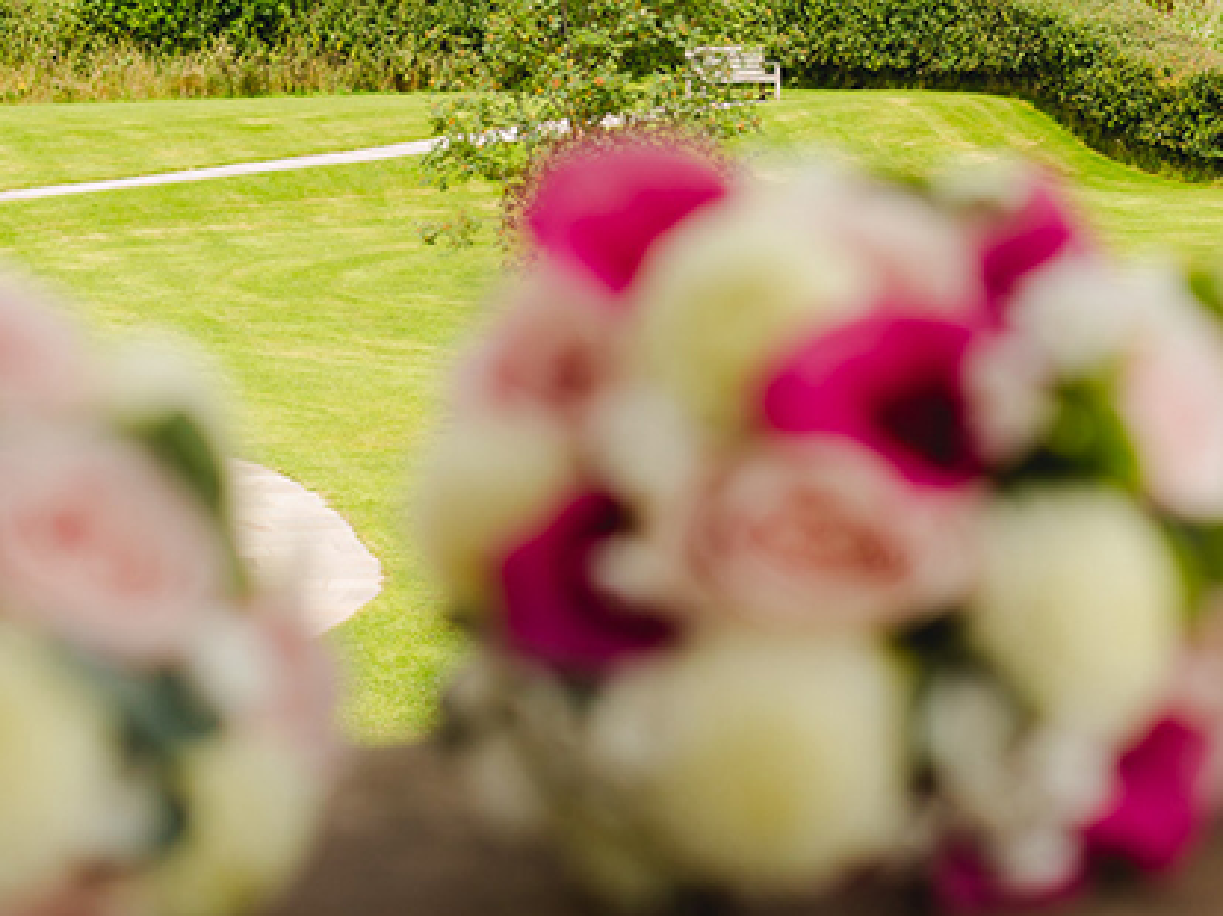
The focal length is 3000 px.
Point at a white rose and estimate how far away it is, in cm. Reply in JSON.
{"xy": [763, 754], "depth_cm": 86.7}
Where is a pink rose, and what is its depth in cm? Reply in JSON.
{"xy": [828, 542], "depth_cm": 86.7}
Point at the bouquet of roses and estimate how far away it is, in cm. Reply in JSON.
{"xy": [852, 539], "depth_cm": 86.7}
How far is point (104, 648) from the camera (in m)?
0.864
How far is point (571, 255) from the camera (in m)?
0.897
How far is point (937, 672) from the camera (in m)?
0.876
